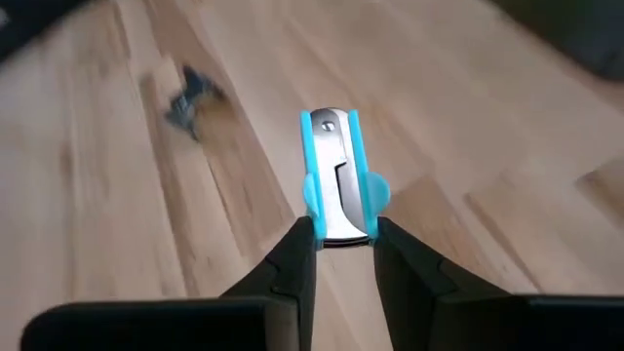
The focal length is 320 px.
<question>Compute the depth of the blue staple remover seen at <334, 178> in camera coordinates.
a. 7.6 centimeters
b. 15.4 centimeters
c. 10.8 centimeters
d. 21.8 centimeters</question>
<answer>c. 10.8 centimeters</answer>
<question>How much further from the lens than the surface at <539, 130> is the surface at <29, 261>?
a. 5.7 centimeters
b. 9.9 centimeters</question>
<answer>b. 9.9 centimeters</answer>
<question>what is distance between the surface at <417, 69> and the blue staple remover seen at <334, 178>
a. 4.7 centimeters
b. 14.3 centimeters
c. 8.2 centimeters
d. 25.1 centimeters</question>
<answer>b. 14.3 centimeters</answer>
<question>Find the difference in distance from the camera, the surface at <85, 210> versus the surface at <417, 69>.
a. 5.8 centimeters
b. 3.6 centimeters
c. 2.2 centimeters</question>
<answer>a. 5.8 centimeters</answer>
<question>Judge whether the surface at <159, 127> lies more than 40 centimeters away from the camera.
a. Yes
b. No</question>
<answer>b. No</answer>
